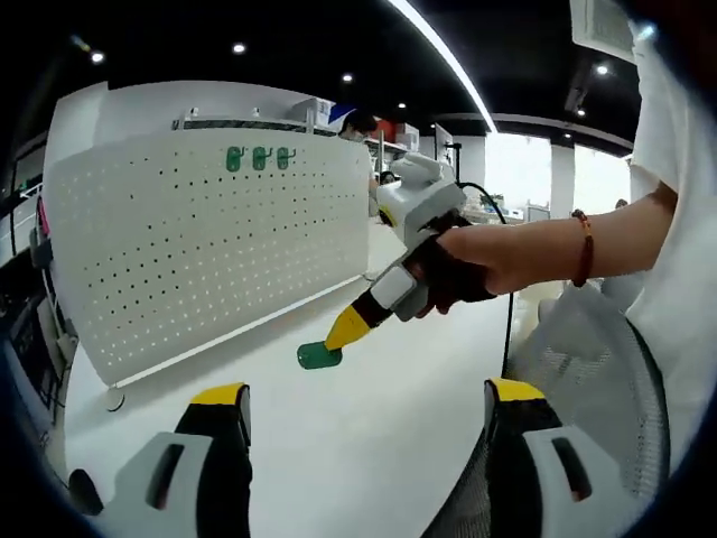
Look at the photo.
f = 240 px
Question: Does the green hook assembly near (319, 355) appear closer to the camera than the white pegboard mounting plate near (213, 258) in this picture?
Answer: yep

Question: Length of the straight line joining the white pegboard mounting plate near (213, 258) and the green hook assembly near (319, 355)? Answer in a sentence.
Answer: The distance of the white pegboard mounting plate near (213, 258) from the green hook assembly near (319, 355) is about 27.1 centimetres.

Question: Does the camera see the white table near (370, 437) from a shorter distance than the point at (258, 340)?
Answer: yep

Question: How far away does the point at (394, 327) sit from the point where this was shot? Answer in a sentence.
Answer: Seen from the camera, the point at (394, 327) lies at a depth of 43.6 centimetres.

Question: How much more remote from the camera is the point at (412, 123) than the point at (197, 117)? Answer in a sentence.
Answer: Along the optical axis, the point at (412, 123) is offset behind the point at (197, 117) by 315.9 centimetres.

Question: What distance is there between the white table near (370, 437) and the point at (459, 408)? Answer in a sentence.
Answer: The Euclidean distance from the white table near (370, 437) to the point at (459, 408) measures 12.1 centimetres.

